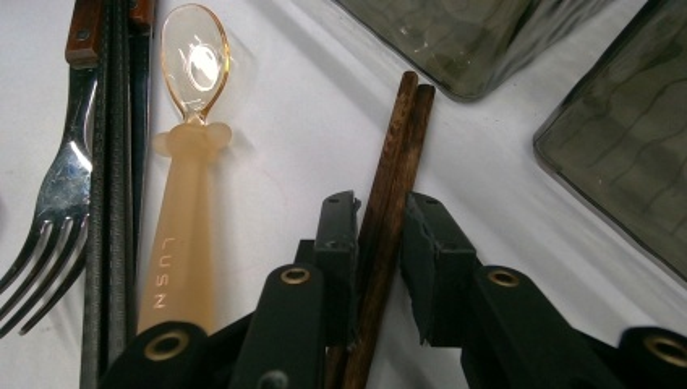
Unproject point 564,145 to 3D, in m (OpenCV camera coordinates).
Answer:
(0.070, -0.016, 0.110)

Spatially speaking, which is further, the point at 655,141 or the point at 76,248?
the point at 76,248

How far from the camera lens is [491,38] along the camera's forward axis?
10.9cm

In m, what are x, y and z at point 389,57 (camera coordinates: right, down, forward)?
(0.019, -0.057, 0.145)

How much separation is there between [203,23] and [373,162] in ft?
0.28

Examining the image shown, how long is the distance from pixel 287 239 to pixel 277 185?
0.02 metres

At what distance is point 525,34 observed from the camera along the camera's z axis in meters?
0.11

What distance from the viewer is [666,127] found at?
8.4cm

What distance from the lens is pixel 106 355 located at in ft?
0.31

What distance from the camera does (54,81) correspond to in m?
0.14

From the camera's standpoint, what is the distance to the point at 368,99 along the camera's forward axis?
0.447ft

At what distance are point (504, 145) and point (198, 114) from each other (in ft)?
0.36

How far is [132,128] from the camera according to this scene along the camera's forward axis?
12.7 cm

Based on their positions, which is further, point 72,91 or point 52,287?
point 72,91

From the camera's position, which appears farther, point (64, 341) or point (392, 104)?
point (392, 104)

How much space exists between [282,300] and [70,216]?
0.10m

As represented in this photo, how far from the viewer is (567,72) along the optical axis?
0.464 feet

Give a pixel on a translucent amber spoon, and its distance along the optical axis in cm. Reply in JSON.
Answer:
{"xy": [188, 162], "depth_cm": 11.3}
